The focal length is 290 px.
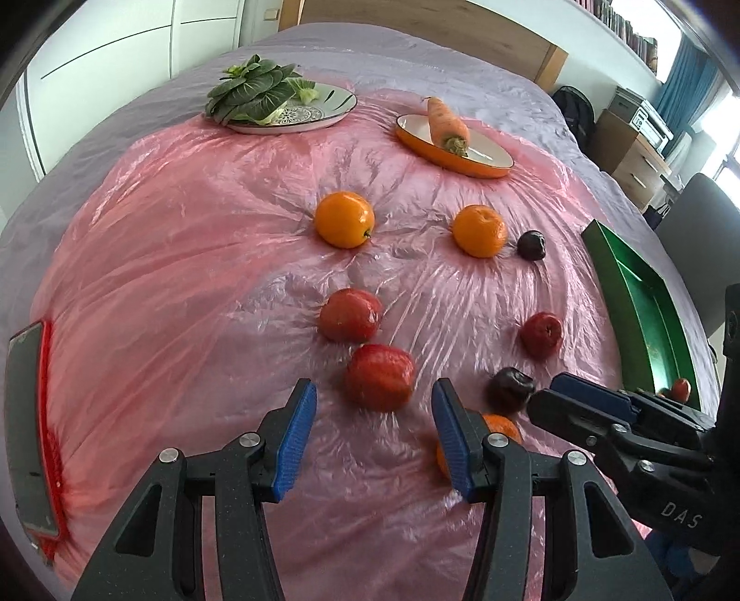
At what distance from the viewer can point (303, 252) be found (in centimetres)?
17.3

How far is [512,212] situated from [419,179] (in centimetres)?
10.2

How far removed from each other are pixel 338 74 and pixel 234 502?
2.189 feet

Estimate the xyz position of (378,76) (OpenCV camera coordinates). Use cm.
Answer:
(1.6, -53.5, 47.9)

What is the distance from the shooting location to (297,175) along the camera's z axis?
206 millimetres

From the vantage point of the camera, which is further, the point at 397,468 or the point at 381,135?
the point at 381,135

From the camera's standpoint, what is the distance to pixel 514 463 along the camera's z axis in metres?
0.063

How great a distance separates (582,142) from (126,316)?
6.351 feet

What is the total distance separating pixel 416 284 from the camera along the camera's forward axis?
0.598ft

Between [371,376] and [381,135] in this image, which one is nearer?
[371,376]

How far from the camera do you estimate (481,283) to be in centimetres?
19.6

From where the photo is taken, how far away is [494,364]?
16.1 centimetres

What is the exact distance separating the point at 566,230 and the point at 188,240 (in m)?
0.361

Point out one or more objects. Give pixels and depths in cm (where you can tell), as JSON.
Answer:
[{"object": "phone", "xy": [30, 430]}, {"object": "plum", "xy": [531, 244], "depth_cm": 21.1}, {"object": "leafy greens", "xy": [252, 89], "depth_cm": 22.3}, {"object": "carrot", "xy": [447, 122], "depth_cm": 28.2}, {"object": "sheet", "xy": [185, 258], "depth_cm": 14.2}, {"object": "dish", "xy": [487, 152], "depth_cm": 34.0}]

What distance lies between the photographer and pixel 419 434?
130 millimetres

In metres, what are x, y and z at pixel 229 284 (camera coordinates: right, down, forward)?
(-0.079, -0.016, 0.143)

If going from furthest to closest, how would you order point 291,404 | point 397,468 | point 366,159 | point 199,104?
point 199,104 → point 366,159 → point 397,468 → point 291,404

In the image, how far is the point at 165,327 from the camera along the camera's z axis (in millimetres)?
121
